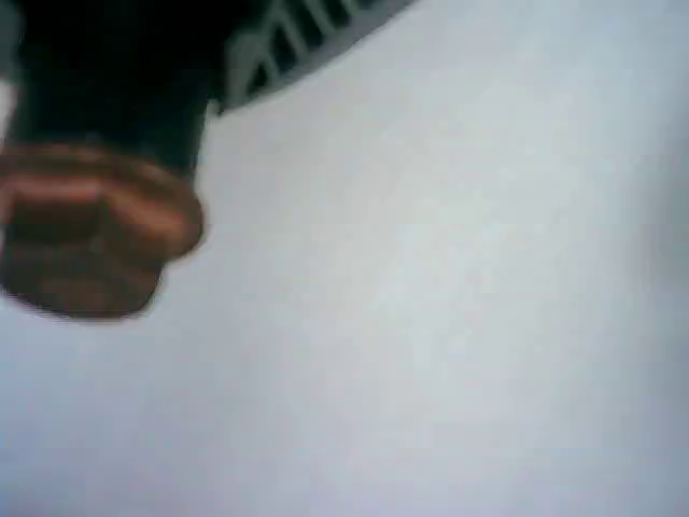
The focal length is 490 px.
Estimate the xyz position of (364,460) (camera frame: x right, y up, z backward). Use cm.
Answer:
(1.3, -10.7, -25.1)

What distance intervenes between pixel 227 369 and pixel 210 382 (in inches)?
0.47

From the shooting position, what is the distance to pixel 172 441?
273 millimetres

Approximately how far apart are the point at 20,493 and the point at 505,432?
268mm

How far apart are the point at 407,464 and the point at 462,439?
1.19 inches

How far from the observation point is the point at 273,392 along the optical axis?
0.900 ft

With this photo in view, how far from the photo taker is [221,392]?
279 millimetres

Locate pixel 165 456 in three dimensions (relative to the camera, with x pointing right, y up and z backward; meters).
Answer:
(-0.095, -0.113, -0.270)

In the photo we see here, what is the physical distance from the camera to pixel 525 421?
245mm

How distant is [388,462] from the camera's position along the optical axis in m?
0.248

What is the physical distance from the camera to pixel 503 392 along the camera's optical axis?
0.826ft

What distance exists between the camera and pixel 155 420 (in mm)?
279

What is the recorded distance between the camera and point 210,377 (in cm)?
28.4

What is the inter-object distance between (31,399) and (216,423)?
0.401 feet
